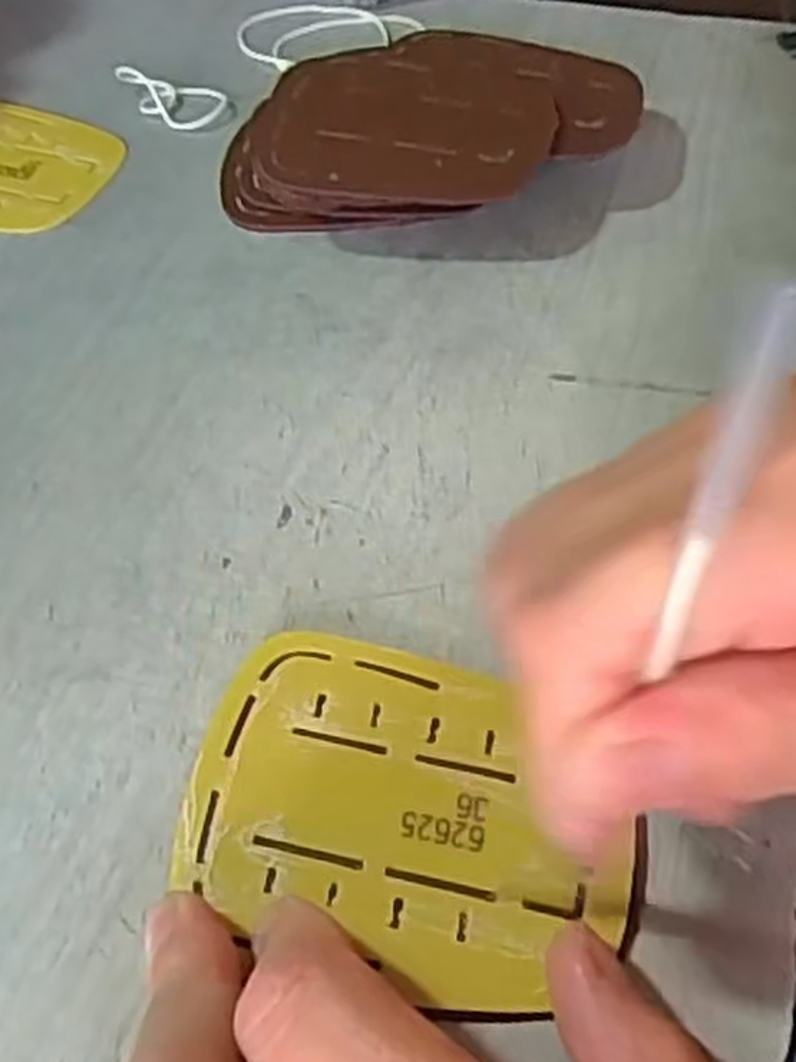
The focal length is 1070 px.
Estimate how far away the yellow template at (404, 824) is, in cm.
20.8
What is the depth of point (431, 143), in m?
0.328
